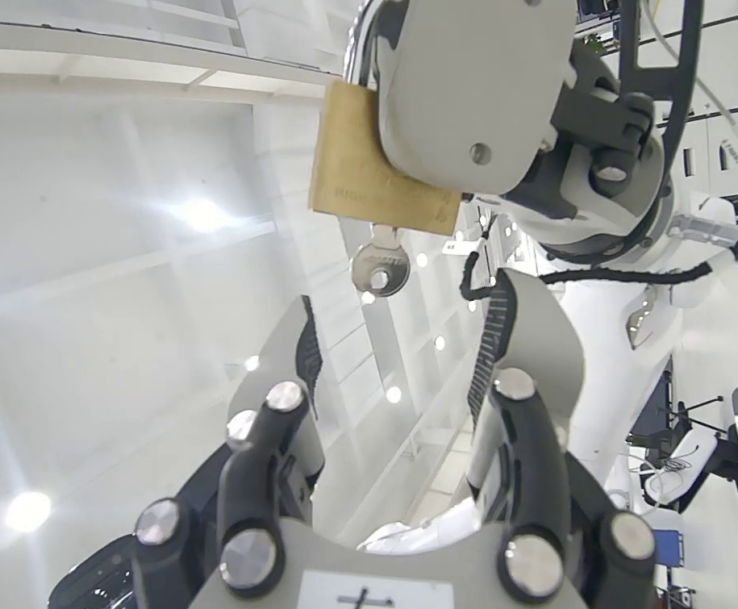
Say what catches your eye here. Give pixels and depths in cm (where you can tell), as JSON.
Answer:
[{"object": "brass lock", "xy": [356, 166], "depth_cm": 12.6}, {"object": "key", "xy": [377, 269]}]

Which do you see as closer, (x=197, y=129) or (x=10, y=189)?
(x=10, y=189)

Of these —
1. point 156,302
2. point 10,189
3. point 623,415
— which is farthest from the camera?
point 156,302

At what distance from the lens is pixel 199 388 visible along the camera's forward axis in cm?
345.5

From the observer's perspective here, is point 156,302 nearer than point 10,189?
No

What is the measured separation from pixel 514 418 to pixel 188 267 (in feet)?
11.897

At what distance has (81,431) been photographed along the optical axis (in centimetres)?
267.0

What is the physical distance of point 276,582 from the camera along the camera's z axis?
0.063 meters

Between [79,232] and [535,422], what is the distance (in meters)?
3.440

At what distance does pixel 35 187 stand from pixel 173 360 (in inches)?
63.47

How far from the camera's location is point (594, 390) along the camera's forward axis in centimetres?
35.7

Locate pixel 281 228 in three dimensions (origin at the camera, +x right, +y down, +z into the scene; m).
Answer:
(-0.886, -0.803, 4.049)

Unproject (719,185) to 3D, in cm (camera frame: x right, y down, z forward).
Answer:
(194.5, -65.6, 198.8)

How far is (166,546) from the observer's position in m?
0.076

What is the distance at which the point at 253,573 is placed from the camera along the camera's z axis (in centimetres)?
6.3

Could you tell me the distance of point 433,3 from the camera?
96 mm

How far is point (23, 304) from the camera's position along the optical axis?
2.432m

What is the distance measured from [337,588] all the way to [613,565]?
0.050 meters
